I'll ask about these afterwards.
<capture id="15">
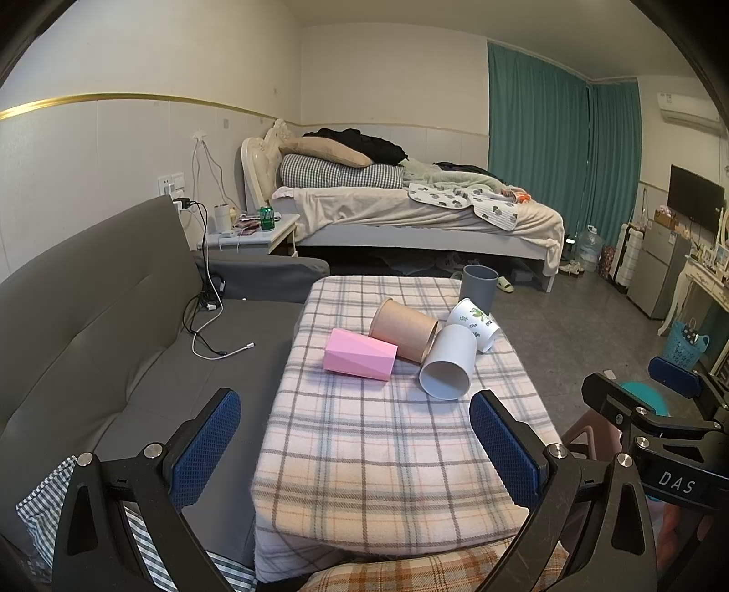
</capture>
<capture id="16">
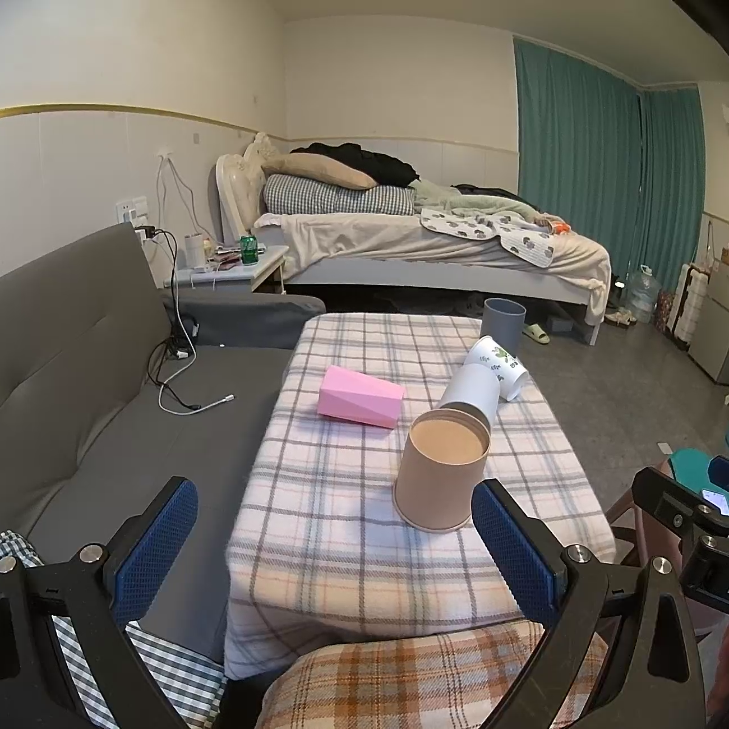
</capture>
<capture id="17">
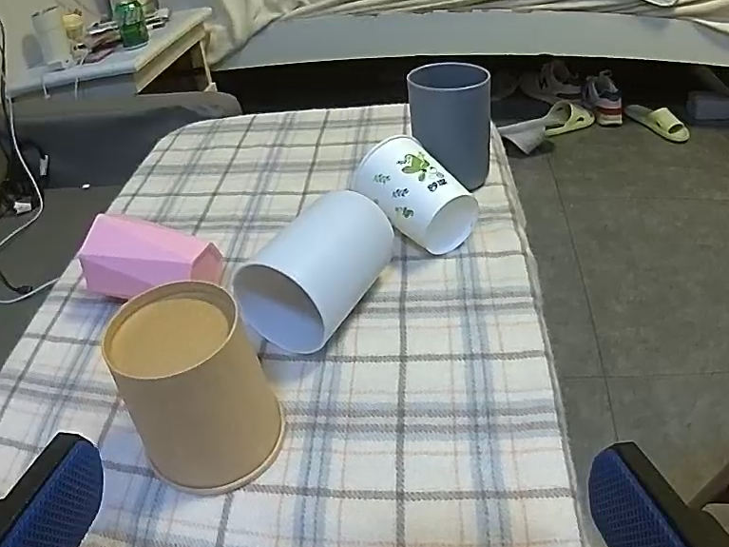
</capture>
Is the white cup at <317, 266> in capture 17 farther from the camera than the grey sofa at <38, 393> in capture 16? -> nope
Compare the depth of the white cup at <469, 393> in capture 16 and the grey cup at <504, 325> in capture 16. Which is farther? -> the grey cup
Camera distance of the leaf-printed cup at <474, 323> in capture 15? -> 43.7 cm
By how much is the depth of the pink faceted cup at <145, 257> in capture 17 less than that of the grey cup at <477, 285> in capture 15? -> 7.9 cm
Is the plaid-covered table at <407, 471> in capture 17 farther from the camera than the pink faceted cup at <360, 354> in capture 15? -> nope
